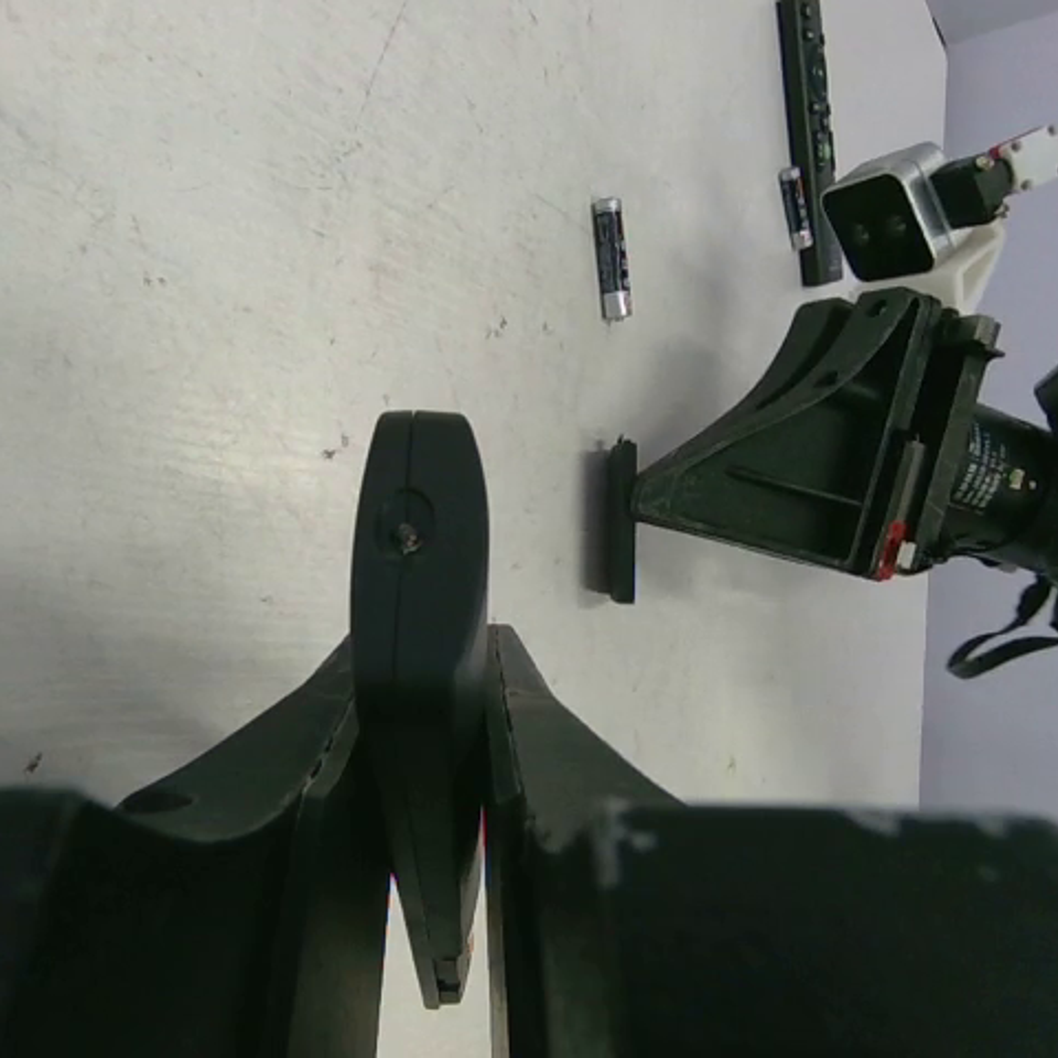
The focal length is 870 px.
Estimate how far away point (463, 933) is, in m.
0.13
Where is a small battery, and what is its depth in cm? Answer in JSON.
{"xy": [613, 274], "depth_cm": 31.6}
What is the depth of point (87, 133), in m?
0.17
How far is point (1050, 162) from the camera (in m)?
0.32
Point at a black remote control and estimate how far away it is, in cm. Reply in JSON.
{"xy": [805, 120], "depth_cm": 46.3}
